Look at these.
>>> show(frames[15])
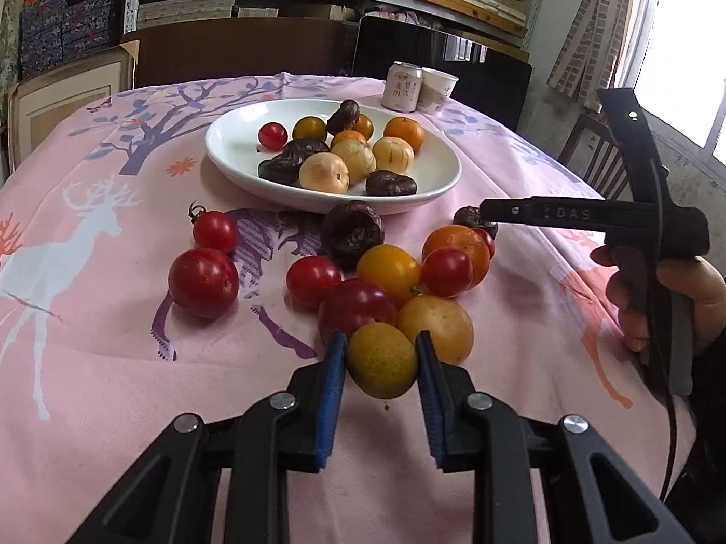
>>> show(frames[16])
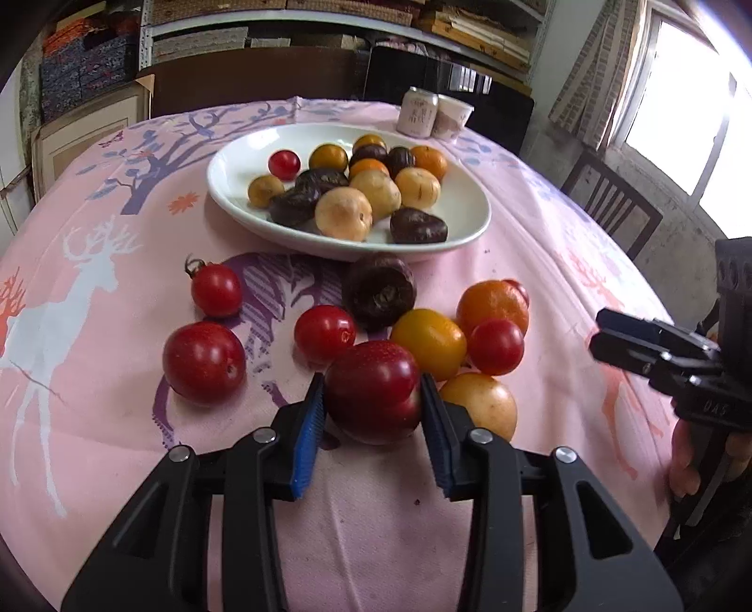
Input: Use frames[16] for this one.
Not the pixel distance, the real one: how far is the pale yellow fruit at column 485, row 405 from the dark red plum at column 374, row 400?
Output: ~2 inches.
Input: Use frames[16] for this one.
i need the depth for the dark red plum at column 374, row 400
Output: ~4 inches.
